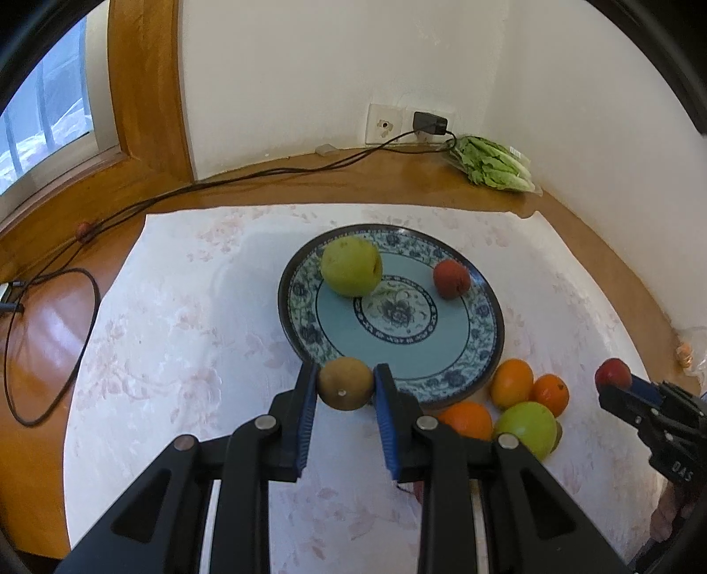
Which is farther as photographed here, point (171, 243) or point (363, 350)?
point (171, 243)

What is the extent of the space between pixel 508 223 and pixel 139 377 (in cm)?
45.6

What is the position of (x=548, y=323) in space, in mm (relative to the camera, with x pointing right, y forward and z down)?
(207, 216, 20)

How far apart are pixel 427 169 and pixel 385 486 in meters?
0.48

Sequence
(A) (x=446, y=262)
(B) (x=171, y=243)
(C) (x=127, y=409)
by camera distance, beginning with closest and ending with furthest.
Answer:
(C) (x=127, y=409)
(A) (x=446, y=262)
(B) (x=171, y=243)

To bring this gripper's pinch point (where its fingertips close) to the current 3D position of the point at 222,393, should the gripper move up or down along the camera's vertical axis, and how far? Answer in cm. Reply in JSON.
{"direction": "down", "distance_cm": 2.2}

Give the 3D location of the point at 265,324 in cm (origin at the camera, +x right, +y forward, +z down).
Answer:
(-5.6, 18.8, 1.5)

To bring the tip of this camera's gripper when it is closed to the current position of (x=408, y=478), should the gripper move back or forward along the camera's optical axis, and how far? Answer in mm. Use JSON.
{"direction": "back", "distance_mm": 65}

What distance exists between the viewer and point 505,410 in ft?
0.49

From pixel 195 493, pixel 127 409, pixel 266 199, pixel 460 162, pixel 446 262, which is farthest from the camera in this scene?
pixel 460 162

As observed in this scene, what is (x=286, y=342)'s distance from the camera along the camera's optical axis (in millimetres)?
181

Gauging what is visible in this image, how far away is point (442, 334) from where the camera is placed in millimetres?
193

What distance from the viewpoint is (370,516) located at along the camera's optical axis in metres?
0.12

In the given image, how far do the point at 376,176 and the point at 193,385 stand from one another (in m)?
0.37

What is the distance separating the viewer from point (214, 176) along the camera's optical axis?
36.0 centimetres

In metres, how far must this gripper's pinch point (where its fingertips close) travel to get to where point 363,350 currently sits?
0.05

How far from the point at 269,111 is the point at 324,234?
284mm

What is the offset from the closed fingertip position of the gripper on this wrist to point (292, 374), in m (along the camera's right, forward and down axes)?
(-0.032, 0.036, 0.010)

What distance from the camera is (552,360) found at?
7.45 inches

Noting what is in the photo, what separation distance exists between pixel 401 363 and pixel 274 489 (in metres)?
0.11

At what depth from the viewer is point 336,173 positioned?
0.38 meters

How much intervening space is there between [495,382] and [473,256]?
0.519 ft

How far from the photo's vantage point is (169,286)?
0.661 feet

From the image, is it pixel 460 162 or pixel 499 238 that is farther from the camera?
pixel 460 162

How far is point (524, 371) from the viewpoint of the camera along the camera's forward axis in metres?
0.15

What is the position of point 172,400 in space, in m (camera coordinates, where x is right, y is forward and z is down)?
(-0.112, 0.142, 0.063)

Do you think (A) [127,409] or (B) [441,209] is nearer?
(A) [127,409]
